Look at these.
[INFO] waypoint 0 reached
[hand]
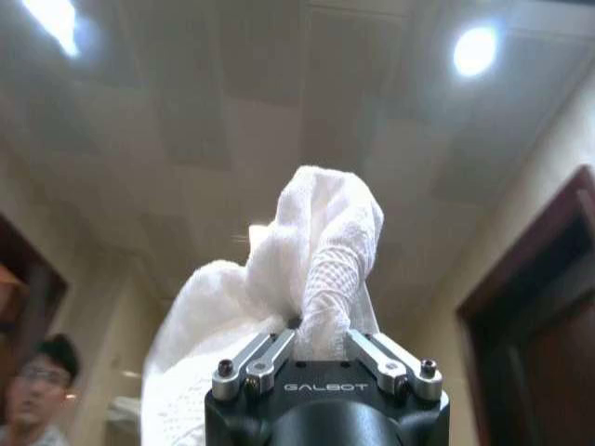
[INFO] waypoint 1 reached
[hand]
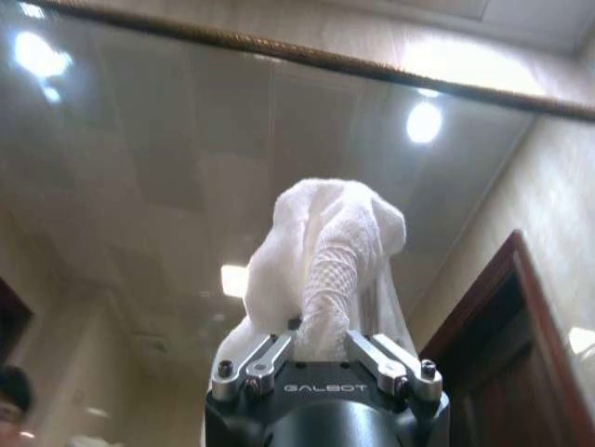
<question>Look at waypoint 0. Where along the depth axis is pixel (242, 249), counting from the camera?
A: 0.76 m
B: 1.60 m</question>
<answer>B</answer>
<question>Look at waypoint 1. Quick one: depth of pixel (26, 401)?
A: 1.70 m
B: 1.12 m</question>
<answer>B</answer>
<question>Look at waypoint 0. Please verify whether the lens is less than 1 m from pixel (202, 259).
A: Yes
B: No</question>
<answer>B</answer>
